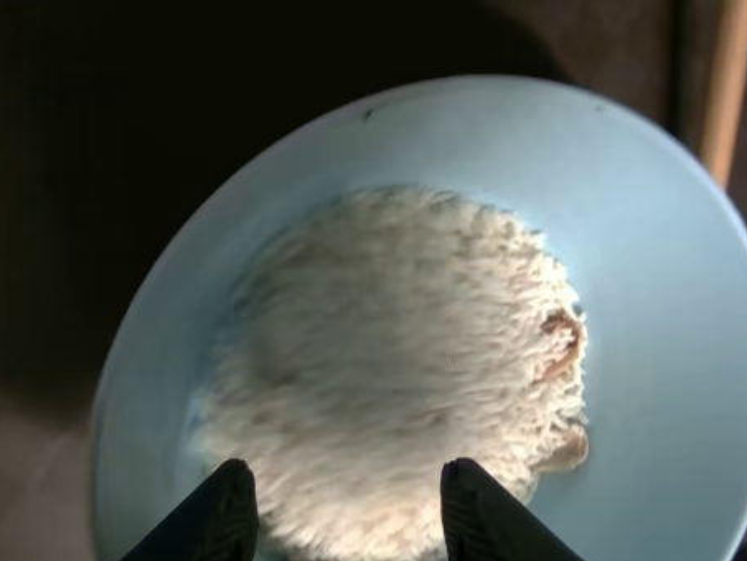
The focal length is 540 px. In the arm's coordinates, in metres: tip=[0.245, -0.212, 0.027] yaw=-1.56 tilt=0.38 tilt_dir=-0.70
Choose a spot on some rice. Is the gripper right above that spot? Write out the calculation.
Rice: pixel (403, 348)
Spot straight below the gripper: (308, 425)
Error right in the picture ~ 0.022 m
Error up in the picture ~ 0.017 m
Picture right, in the arm's axes = (cos(yaw), sin(yaw)) = (cos(-1.56), sin(-1.56)) = (0.011, -1.000)
Picture up, in the arm's axes = (-sin(yaw), cos(yaw)) = (1.000, 0.011)
Move = error right * picture right + error up * picture up = 0.022 * (0.011, -1.000) + 0.017 * (1.000, 0.011) = (0.017, -0.022) m
New position = tip + move = (0.245, -0.212) + (0.017, -0.022) = (0.262, -0.234) m
Distance to move = sqrt(0.017**2 + (-0.022)**2) = 0.028 m
Lined up (within 0.02 m)? 0.028 >= 0.02, so no
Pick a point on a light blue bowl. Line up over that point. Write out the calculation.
Light blue bowl: pixel (678, 421)
Spot straight below the gripper: (308, 425)
Error right in the picture ~ 0.084 m
Error up in the picture ~ 0.000 m
Picture right, in the arm's axes = (cos(yaw), sin(yaw)) = (cos(-1.56), sin(-1.56)) = (0.011, -1.000)
Picture up, in the arm's axes = (-sin(yaw), cos(yaw)) = (1.000, 0.011)
Move = error right * picture right + error up * picture up = 0.084 * (0.011, -1.000) + 0.000 * (1.000, 0.011) = (0.001, -0.084) m
New position = tip + move = (0.245, -0.212) + (0.001, -0.084) = (0.246, -0.296) m
Distance to move = sqrt(0.001**2 + (-0.084)**2) = 0.084 m
Lined up to begin with (within 0.02 m)? 0.084 >= 0.02, so no
